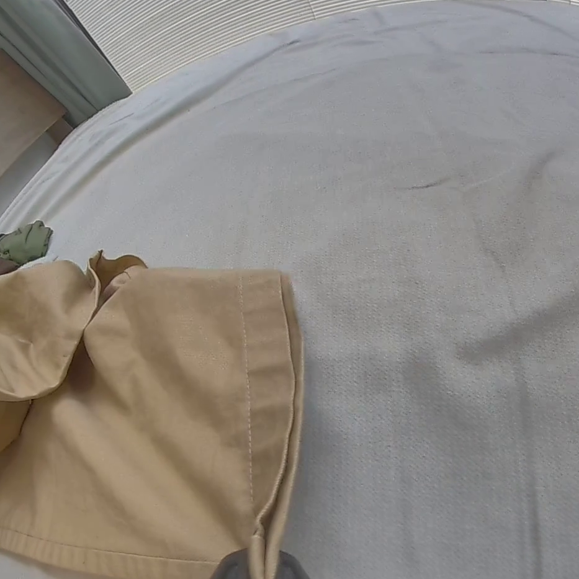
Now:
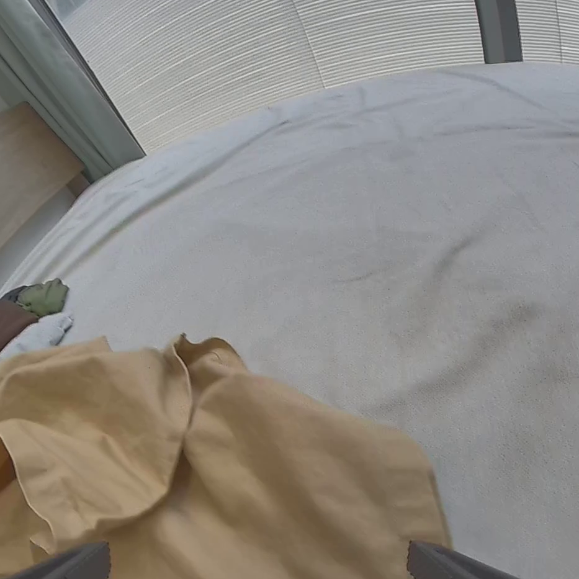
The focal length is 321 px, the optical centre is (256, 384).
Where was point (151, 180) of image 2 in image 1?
[141, 112]
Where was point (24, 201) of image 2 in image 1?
[2, 151]
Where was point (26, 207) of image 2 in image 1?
[4, 157]
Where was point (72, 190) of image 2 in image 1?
[53, 136]
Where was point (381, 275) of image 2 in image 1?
[457, 182]
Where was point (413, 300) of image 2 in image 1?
[504, 212]
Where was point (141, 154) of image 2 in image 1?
[130, 92]
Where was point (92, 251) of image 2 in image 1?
[78, 189]
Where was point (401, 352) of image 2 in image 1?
[504, 273]
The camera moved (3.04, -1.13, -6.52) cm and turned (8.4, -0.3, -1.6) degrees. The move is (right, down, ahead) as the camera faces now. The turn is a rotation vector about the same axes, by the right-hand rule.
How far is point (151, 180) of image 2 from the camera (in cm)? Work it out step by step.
Match in image 1: (141, 112)
Lens distortion: too large to triangulate
Depth ~ 73.1 cm
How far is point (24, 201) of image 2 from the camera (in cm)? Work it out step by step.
Match in image 1: (2, 151)
Lens distortion: too large to triangulate
Depth ~ 87.8 cm
